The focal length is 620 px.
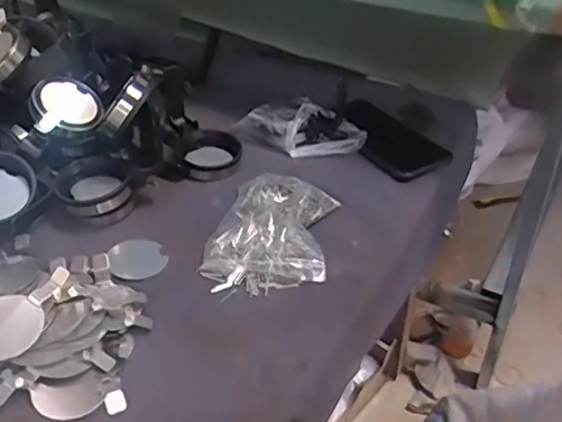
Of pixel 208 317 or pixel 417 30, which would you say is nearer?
pixel 208 317

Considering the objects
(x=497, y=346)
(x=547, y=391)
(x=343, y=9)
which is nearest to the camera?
(x=343, y=9)

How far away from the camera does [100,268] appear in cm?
53.5

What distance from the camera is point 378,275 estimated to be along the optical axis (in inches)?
23.29

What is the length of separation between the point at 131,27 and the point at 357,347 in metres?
0.618

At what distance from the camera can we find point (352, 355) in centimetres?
51.8

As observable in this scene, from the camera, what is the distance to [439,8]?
0.595 m

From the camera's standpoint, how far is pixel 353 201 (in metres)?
0.639

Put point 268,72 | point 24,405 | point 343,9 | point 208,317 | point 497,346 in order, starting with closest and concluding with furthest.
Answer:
point 24,405, point 208,317, point 343,9, point 268,72, point 497,346

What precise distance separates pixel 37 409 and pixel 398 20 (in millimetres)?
502

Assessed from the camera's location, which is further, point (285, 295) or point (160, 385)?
point (285, 295)

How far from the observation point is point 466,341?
1123 millimetres

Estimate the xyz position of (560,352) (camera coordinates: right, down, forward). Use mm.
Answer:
(497, 253, 1125)

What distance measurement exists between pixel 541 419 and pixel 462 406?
0.357 ft

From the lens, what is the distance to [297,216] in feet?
1.895

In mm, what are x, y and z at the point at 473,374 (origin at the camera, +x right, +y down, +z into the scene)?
(325, 276, 1062)

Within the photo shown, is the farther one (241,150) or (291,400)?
(241,150)

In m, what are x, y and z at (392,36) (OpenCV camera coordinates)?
(0.125, -0.197, 0.706)

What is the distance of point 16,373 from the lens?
0.444 metres

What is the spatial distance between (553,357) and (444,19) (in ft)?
2.413

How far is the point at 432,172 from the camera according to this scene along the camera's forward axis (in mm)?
681

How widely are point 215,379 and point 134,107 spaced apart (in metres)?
0.262

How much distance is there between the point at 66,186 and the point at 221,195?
15.3 centimetres
